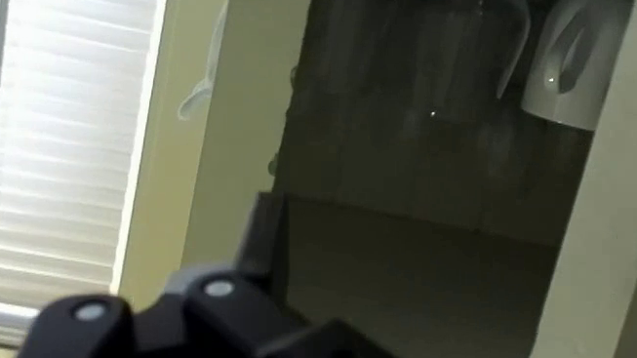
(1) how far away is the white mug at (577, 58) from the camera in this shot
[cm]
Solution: Approx. 46.6 cm.
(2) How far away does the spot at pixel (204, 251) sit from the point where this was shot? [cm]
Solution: Approx. 41.3 cm.
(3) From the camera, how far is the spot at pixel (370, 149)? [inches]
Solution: Approx. 26.5 in.
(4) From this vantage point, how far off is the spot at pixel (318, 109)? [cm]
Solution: Approx. 66.1 cm.
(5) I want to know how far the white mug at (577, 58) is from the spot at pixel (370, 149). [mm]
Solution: Approx. 246 mm.
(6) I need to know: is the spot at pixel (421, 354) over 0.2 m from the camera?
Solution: Yes.
